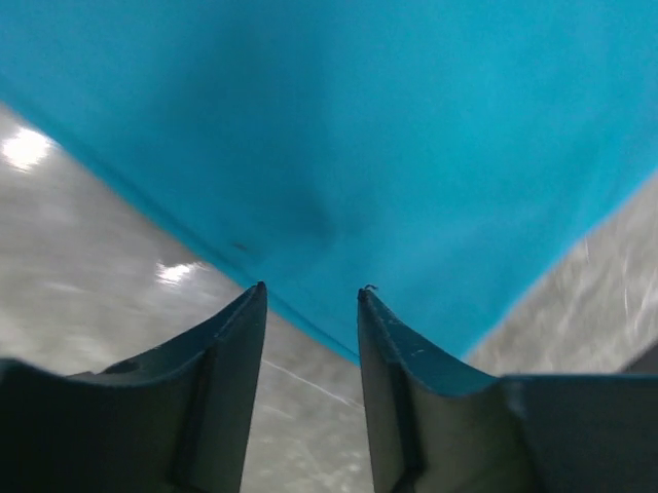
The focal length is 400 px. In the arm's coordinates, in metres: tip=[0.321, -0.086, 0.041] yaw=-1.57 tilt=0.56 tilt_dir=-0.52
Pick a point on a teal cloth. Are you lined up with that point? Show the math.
Teal cloth: pixel (422, 149)
Going straight down, the gripper lands at: (294, 264)
Offset right in the image: about 0.056 m
Offset up in the image: about 0.047 m
Image right, in the arm's axes = (cos(yaw), sin(yaw)) = (cos(-1.57), sin(-1.57)) = (0.001, -1.000)
Image up, in the arm's axes = (-sin(yaw), cos(yaw)) = (1.000, 0.001)
Move = offset right * image right + offset up * image up = 0.056 * (0.001, -1.000) + 0.047 * (1.000, 0.001) = (0.047, -0.056) m
New position = tip + move = (0.321, -0.086) + (0.047, -0.056) = (0.368, -0.142) m
Length of the move = sqrt(0.047^2 + (-0.056)^2) = 0.073 m
Lined up (within 0.02 m)? 0.073 >= 0.02, so no
